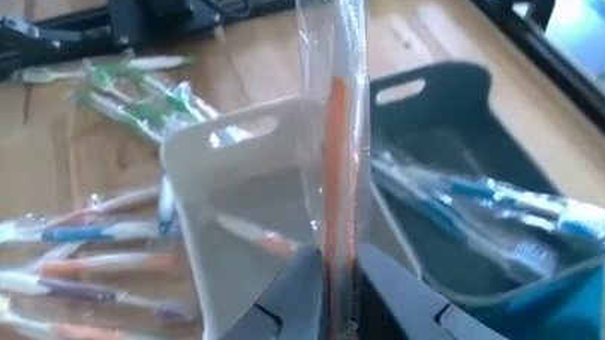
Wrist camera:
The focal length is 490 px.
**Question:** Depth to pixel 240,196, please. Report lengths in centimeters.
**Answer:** About 43 cm

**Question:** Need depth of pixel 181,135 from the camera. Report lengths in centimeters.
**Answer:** About 38 cm

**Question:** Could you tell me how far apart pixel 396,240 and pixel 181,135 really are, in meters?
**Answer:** About 0.18 m

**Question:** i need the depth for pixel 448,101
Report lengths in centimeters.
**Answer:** About 44 cm

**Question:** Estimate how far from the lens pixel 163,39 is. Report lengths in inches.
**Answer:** About 22 in

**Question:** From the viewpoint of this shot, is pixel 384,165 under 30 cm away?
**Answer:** Nope

